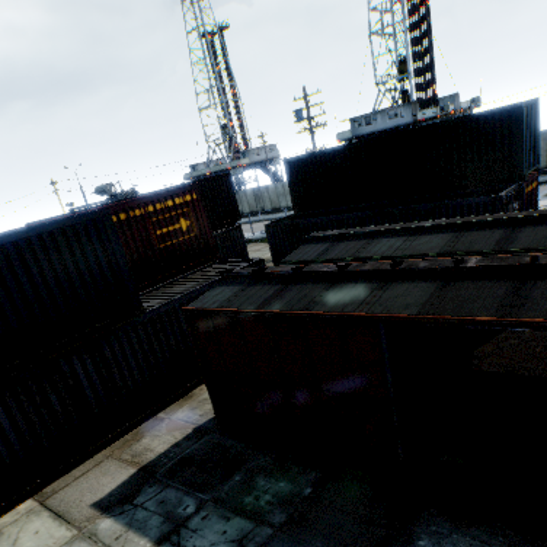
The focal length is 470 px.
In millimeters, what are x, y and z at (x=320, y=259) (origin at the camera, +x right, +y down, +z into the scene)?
(1236, -284, 12480)

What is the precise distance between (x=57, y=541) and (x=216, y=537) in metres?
3.58

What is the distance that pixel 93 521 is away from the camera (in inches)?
366

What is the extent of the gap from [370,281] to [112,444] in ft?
28.0

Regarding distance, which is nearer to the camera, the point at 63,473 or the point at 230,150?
the point at 63,473

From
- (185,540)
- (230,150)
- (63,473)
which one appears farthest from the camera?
(230,150)

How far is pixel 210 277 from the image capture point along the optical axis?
54.8 feet

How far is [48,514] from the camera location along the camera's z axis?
9874 mm

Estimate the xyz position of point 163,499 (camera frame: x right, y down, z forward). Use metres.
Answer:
(-2.41, 4.95, 9.50)

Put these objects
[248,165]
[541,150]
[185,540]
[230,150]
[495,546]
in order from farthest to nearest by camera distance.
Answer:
[230,150]
[248,165]
[541,150]
[185,540]
[495,546]

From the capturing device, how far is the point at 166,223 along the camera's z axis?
17.4 meters

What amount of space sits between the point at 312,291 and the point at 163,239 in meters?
9.31

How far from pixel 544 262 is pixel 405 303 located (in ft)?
6.90

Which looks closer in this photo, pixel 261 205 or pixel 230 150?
pixel 261 205

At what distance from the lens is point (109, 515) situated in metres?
9.36

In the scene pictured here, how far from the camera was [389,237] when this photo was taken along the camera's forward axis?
12330mm

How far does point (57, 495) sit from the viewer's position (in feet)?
34.6

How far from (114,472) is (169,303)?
17.0ft

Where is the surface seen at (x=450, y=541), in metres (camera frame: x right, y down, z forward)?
(2.85, 4.32, 6.91)

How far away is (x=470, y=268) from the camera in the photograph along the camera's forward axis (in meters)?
7.85

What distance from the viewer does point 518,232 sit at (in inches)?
398

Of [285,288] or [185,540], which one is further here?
[285,288]

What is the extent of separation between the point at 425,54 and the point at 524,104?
3855cm
